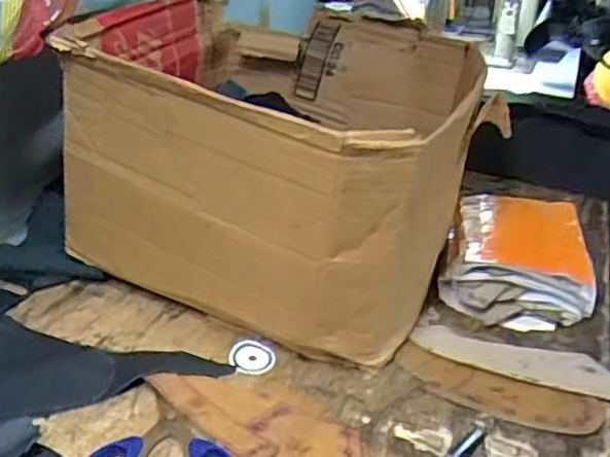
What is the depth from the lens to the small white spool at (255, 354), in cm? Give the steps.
Edge pixels: (228, 357), (276, 357)
Physical size across the view ≈ 4.3 cm
Size in the image = 276 - 228 = 48 px
Focal length ≈ 660 px
Depth = focal length * physical size / size in the image = 660 * 4.3 / 48 = 59.1 cm
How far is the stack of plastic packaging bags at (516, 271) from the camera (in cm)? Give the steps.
Edge pixels: (437, 280), (596, 280)
Physical size across the view ≈ 17.4 cm
Size in the image = 596 - 437 = 159 px
Depth = focal length * physical size / size in the image = 660 * 17.4 / 159 = 72.2 cm
